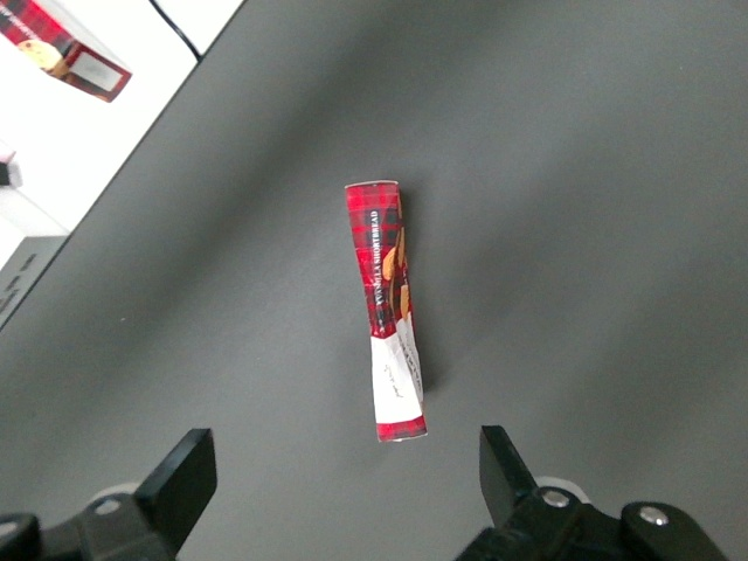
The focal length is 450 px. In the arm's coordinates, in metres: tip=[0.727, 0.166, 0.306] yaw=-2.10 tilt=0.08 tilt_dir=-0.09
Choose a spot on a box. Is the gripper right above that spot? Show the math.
Box: pixel (388, 311)
Spot straight below the gripper: (369, 328)
Offset right in the image: about 0.016 m
Offset up in the image: about 0.014 m
Image right, in the arm's axes = (cos(yaw), sin(yaw)) = (cos(-2.10), sin(-2.10)) = (-0.505, -0.863)
Image up, in the arm's axes = (-sin(yaw), cos(yaw)) = (0.863, -0.505)
Move = offset right * image right + offset up * image up = 0.016 * (-0.505, -0.863) + 0.014 * (0.863, -0.505) = (0.004, -0.021) m
New position = tip + move = (0.727, 0.166) + (0.004, -0.021) = (0.731, 0.145) m
Distance to move = sqrt(0.004^2 + (-0.021)^2) = 0.021 m
Lined up (within 0.02 m)? 0.021 >= 0.02, so no
